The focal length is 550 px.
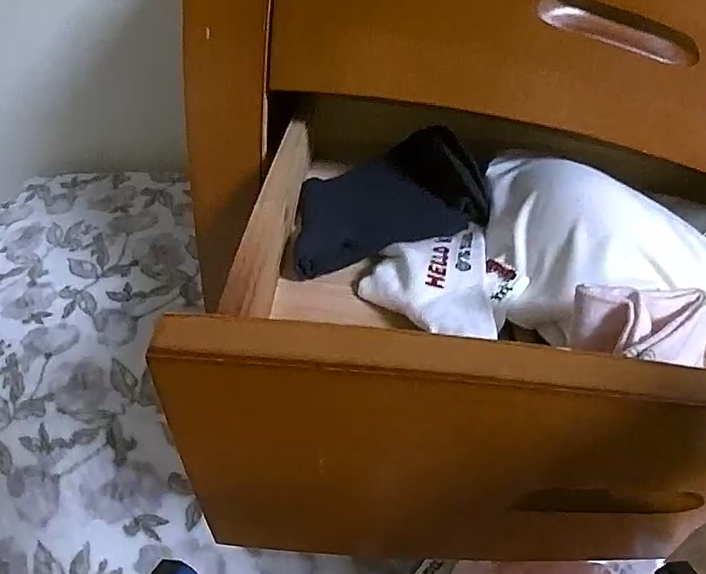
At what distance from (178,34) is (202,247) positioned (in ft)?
1.380

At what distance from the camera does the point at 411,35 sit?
0.277m

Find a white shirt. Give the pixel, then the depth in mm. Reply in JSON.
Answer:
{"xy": [594, 235], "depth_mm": 288}

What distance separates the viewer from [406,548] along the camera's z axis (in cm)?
24.4

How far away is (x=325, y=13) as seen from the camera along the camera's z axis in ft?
0.889

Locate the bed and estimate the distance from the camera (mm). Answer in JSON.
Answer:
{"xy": [4, 424], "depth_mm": 425}

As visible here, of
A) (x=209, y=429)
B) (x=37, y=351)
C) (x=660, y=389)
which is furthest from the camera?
(x=37, y=351)

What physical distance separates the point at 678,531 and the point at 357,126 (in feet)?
1.107

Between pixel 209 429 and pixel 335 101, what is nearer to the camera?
pixel 209 429

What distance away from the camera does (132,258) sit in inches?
23.62

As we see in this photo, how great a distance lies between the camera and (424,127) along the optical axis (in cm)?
37.6

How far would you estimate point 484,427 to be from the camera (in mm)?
175

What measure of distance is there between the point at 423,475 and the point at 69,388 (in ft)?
1.299

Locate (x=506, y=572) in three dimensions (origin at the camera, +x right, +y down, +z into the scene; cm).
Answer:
(9.0, 16.8, 28.6)

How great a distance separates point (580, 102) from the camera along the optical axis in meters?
0.290

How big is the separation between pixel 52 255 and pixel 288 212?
1.389 ft

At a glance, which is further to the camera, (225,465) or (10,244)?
(10,244)

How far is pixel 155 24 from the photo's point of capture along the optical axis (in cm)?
62.1

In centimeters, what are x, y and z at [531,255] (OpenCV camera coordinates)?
(10.2, -2.1, 30.9)
